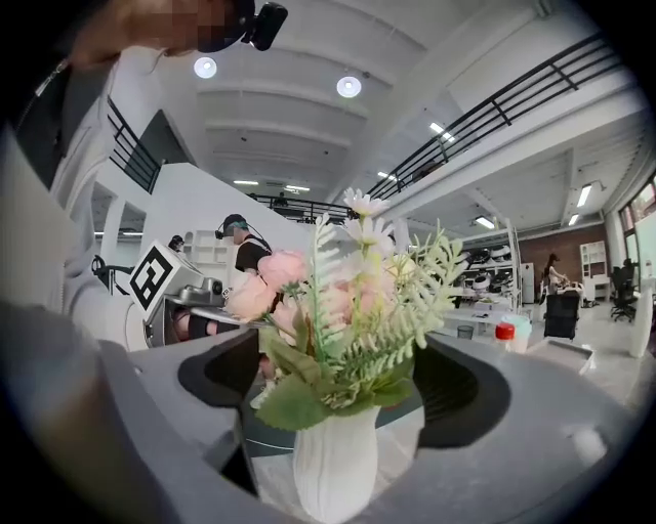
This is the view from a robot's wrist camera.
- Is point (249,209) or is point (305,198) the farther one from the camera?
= point (305,198)
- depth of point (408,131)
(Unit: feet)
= 13.8
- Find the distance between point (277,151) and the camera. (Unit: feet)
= 18.5
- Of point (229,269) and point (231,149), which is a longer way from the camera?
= point (231,149)
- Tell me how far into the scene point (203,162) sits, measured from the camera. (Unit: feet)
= 17.4
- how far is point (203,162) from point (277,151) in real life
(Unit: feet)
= 12.1
